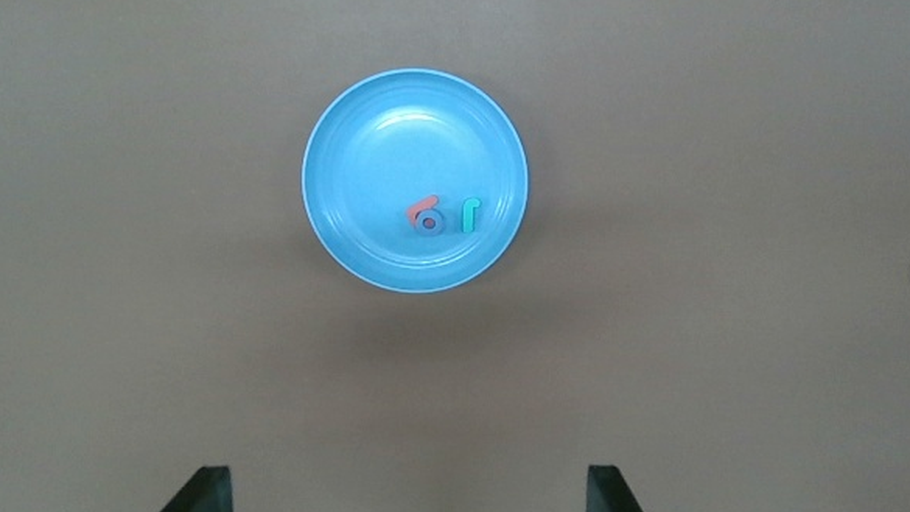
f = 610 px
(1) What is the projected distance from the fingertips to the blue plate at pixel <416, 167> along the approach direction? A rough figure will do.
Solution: 15in ahead.
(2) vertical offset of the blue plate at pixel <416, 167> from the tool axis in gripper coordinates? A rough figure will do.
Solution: The gripper should go 4in up.
